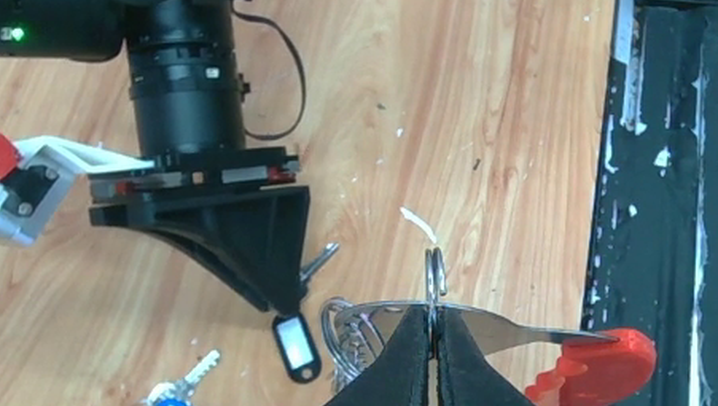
estimated depth of the point at <401, 59> ... 51.0 centimetres
the point at <441, 18> vs the point at <214, 386> nearer ... the point at <214, 386>
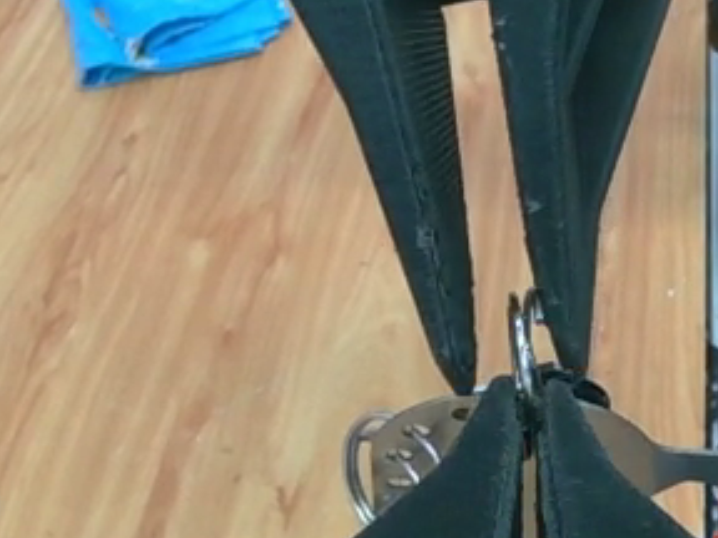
estimated depth of the point at <188, 494> ... 55.3 centimetres
the point at <68, 407> vs the point at <524, 140> nearer ... the point at <524, 140>
